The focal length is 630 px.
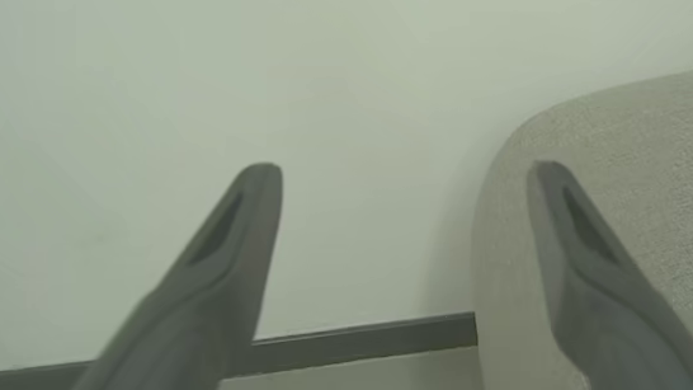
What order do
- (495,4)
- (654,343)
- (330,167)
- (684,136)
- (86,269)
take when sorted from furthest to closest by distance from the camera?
(86,269)
(330,167)
(495,4)
(684,136)
(654,343)

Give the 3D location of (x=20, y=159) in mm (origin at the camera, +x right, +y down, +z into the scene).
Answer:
(-273, -31, 566)

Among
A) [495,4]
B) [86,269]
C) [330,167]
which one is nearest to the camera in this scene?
[495,4]

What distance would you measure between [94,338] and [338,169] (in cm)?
34.3

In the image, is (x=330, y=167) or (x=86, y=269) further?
(x=86, y=269)

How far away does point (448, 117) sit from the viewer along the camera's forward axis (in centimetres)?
50.0

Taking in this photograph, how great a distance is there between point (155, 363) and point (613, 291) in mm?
57

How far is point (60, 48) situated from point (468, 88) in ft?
1.026

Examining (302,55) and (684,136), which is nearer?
(684,136)

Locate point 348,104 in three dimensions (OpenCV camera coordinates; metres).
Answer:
(0.002, -0.073, 0.502)

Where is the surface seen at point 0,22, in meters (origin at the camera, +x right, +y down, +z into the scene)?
(-0.254, -0.129, 0.491)

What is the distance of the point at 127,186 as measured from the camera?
1.880 ft

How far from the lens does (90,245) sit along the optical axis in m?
0.620

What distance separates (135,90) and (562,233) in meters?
0.477

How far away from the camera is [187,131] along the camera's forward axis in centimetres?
53.4

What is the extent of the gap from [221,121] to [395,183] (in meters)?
0.153

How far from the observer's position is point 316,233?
0.588 m

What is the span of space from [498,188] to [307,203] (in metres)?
0.208

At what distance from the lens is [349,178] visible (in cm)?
54.6

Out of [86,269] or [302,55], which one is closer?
[302,55]

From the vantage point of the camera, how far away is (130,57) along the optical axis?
1.632ft

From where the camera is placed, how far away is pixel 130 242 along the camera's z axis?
0.612 meters

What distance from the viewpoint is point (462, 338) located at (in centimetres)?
65.1
